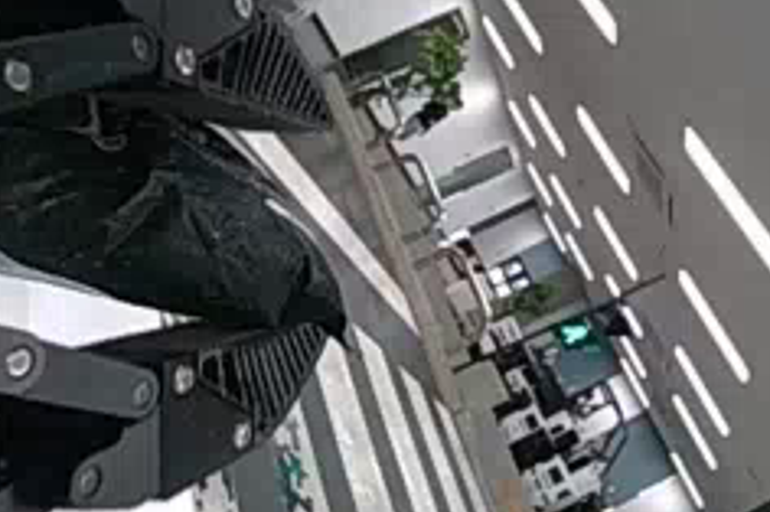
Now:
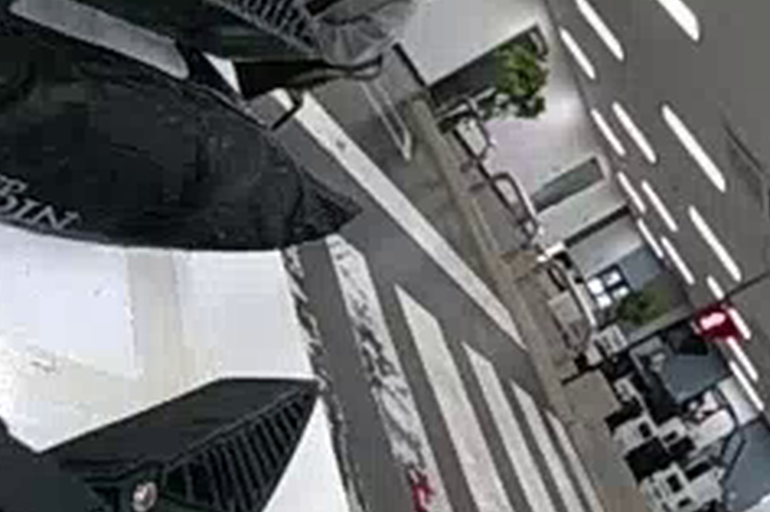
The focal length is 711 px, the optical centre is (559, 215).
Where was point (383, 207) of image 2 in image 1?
[280, 179]
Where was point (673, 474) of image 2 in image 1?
[555, 466]
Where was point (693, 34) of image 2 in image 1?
[611, 39]
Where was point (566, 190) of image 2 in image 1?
[474, 177]
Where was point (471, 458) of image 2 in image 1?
[350, 441]
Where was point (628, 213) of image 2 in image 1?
[534, 206]
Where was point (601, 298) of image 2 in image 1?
[501, 288]
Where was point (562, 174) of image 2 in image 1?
[472, 160]
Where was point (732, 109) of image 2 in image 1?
[642, 115]
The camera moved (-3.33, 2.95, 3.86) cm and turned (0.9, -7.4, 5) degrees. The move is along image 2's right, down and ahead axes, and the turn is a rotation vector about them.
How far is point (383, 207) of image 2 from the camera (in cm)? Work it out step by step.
Match in image 1: (280, 179)
Lens distortion: small
Without the rotation = (280, 179) rotated by (-0.9, 7.4, -5) degrees = (380, 211)
Shift in y = 211 - 207 = 4 px, too small to triangulate
Depth by eye ≈ 477.0 cm
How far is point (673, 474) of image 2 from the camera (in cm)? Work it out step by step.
Match in image 1: (555, 466)
Lens distortion: small
Without the rotation = (555, 466) rotated by (-0.9, 7.4, -5) degrees = (670, 476)
Shift in x = 670 - 673 = -3 px, too small to triangulate
Depth by eye ≈ 896.3 cm
